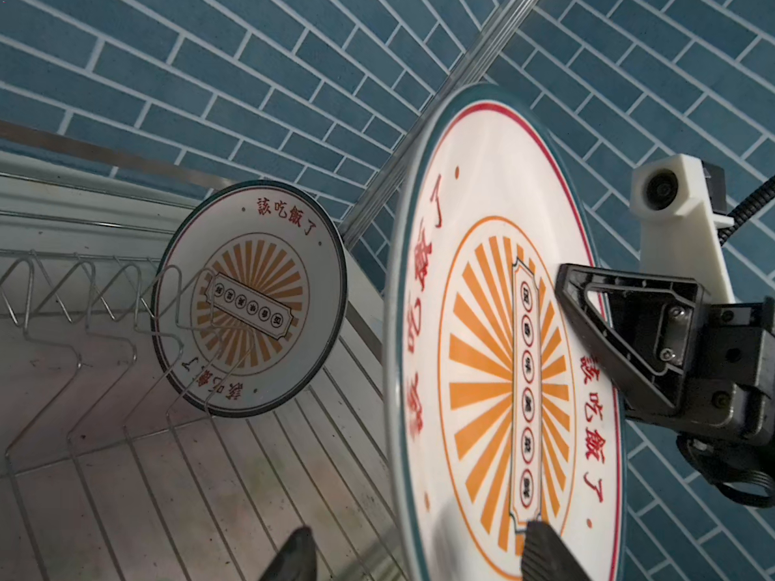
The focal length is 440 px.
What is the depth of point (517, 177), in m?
0.168
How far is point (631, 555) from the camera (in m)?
0.634
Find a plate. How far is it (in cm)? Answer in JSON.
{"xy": [251, 287], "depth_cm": 36.0}
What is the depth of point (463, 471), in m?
0.110
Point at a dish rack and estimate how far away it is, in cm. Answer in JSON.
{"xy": [34, 501], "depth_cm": 25.5}
